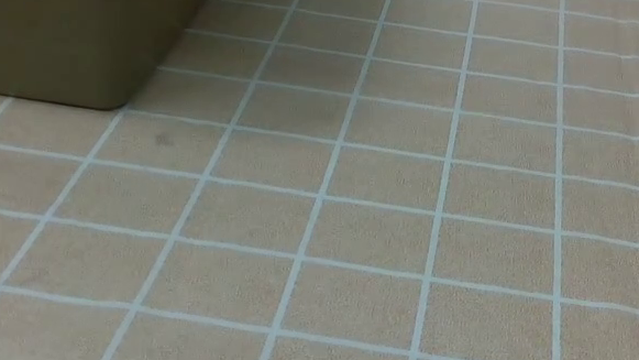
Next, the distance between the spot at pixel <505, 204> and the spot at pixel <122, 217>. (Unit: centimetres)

Just about 15.1 centimetres.

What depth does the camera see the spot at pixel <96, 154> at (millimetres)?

Its depth is about 417 millimetres.

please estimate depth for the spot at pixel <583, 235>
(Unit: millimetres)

Its depth is about 388 millimetres.

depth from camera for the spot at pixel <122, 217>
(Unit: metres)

0.384 metres, roughly.

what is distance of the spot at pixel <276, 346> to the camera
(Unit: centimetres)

It's about 33.3 centimetres away.

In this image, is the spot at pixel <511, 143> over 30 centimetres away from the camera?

yes

